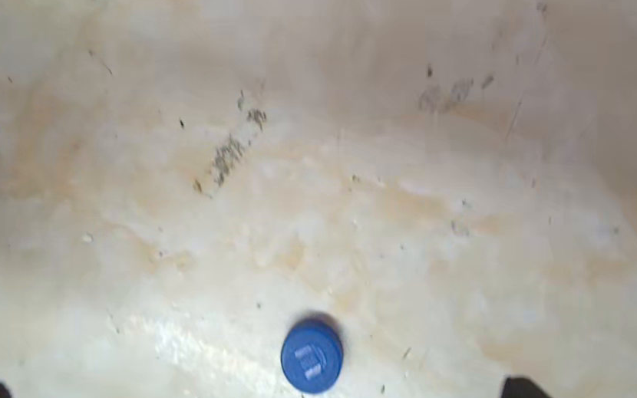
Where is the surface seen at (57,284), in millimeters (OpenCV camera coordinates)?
(-159, 47, 304)

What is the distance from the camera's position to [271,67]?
0.944 feet

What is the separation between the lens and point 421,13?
0.279 meters

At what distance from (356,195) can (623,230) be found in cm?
12.8

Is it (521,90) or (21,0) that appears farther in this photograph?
(21,0)

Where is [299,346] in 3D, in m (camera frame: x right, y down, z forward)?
(-0.012, 0.068, 0.278)

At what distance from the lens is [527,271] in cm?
27.9

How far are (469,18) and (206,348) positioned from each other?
22.1 cm

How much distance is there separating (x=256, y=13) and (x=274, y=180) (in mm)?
91

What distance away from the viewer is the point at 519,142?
0.277m

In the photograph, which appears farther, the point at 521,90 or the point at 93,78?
the point at 93,78

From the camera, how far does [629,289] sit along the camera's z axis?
0.903 ft

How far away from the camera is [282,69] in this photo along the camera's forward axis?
287 mm

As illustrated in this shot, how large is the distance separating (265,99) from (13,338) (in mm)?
206

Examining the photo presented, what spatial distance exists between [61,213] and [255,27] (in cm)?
15.9

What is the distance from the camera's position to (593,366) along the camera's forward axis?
0.278 metres

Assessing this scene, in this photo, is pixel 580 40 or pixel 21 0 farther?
pixel 21 0

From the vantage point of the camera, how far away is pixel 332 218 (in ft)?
0.943

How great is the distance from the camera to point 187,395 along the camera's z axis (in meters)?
0.299

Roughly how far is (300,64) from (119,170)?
12.3cm

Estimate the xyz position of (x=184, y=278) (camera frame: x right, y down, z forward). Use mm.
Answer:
(-78, 41, 296)
